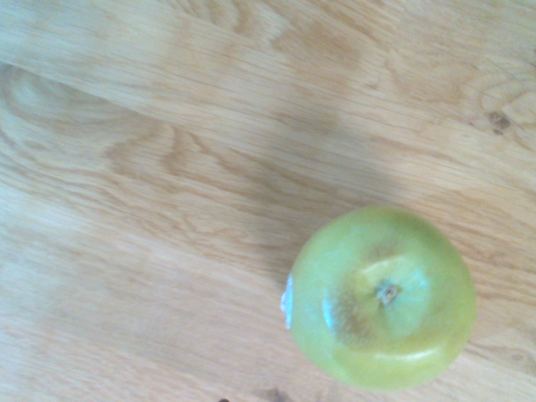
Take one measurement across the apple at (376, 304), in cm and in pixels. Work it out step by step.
Physical size ~ 6.4 cm
Edge pixels: (316, 364), (445, 236)
Size in the image = sqrt((445 - 316)**2 + (364 - 236)**2) = 182 px
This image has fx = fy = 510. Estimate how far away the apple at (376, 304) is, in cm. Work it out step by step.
Distance = focal length * physical size / size in the image = 510 * 6.4 / 182 = 17.9 cm
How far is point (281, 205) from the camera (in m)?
0.245
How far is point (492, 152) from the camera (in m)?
0.256
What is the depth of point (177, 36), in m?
0.240
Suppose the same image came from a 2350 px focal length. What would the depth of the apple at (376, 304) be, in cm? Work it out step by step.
Distance = focal length * physical size / size in the image = 2350 * 6.4 / 182 = 82.6 cm
